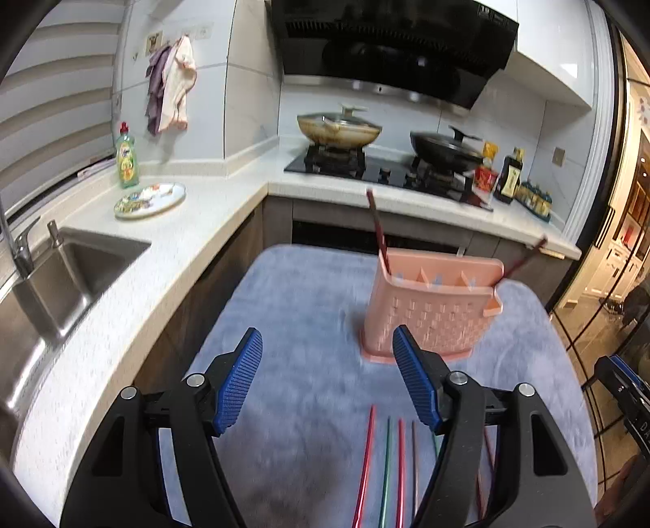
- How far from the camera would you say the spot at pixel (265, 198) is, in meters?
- The depth of the spot at pixel (265, 198) is 0.723 m.
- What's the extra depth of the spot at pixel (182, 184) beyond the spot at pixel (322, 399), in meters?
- The difference in camera distance, the spot at pixel (182, 184) minus the spot at pixel (322, 399), is 0.352 m.
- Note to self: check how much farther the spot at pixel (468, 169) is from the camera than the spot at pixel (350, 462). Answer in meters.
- The spot at pixel (468, 169) is farther from the camera than the spot at pixel (350, 462) by 0.587 m.
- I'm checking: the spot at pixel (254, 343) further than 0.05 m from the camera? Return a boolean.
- true
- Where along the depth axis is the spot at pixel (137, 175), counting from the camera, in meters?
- From where the picture was taken, the spot at pixel (137, 175) is about 0.619 m away.
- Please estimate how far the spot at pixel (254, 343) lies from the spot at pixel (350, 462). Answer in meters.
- The segment joining the spot at pixel (254, 343) and the spot at pixel (350, 462) has a length of 0.216 m.
